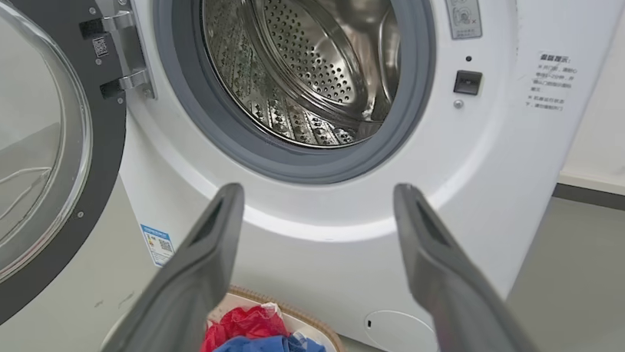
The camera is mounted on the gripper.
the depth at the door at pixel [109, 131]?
About 487mm.
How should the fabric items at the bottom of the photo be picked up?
Pinch a loose fold and lift gently.
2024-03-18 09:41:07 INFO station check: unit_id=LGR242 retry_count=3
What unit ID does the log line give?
The unit ID in the log line is LGR242.
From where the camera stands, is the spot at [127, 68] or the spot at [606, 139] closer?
The spot at [127, 68].
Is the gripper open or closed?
It is open.
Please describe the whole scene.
A white front-loading washing machine stands with its round door swung out to the left, showing an empty-looking metal drum. Below it is a basket holding red and blue fabric. Two grey gripper fingers reach into the view from the bottom, and the floor is grey.
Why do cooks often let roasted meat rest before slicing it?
Resting helps the meat hold on to its juices when it is cut.
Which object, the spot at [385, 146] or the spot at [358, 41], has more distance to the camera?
The spot at [358, 41].
